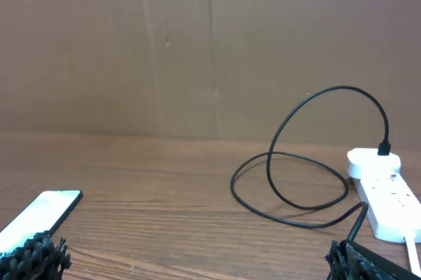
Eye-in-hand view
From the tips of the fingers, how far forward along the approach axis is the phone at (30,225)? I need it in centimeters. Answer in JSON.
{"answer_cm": 24}
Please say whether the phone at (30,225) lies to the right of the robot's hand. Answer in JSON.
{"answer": false}
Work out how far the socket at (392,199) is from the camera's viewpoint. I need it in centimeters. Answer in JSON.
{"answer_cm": 36}
